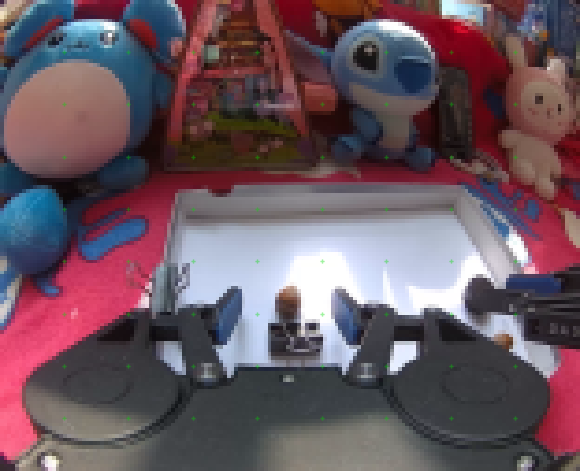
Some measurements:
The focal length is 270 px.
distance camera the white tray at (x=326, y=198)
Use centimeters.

23.9 cm

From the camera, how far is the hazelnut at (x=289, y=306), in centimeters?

16.9 cm

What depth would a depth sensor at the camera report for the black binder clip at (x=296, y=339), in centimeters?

15.3 cm

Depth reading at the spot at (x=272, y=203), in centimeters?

23.2 cm

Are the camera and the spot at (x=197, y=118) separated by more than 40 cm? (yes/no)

No

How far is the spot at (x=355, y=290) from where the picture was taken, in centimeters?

19.8 cm

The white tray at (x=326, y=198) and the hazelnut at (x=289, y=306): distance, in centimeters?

10.9 cm

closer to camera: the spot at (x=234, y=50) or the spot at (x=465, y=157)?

The spot at (x=234, y=50)

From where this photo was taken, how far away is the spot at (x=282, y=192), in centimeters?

22.8 cm

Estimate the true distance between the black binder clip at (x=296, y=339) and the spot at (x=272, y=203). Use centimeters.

12.0 cm

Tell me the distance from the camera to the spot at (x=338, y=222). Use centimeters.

24.5 cm

